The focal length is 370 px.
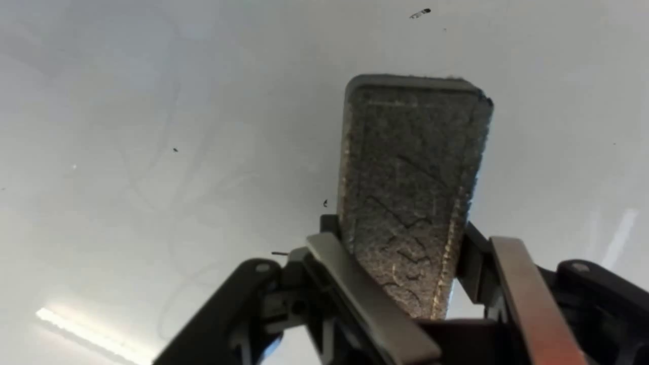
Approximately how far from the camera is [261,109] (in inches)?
8.78

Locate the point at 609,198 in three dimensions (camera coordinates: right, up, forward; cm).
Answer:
(18.8, -1.0, 24.7)

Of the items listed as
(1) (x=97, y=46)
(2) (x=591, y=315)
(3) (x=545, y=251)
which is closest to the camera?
(2) (x=591, y=315)

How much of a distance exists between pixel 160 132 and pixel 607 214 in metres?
0.292

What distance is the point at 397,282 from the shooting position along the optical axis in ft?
0.476

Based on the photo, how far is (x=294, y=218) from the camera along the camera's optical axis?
0.778 feet

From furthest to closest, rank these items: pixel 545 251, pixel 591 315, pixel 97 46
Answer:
pixel 545 251
pixel 97 46
pixel 591 315

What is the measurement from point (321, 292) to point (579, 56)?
0.767ft

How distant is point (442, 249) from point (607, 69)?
190 mm

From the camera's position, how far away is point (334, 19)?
0.730 feet

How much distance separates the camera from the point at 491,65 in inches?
9.08

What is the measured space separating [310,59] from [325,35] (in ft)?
0.057

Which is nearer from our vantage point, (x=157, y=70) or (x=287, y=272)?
(x=287, y=272)

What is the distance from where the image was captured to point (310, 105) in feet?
0.733

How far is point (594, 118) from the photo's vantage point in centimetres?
23.8

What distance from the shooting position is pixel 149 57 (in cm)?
21.6

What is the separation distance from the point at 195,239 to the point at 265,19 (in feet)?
0.467

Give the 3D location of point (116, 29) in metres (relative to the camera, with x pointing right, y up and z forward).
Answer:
(-0.120, 0.088, 0.212)

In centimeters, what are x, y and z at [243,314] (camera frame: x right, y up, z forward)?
(-2.1, -3.2, 9.2)

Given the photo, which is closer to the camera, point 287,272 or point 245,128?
point 287,272

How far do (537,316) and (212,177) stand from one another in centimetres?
18.9

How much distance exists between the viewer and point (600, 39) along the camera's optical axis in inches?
9.23
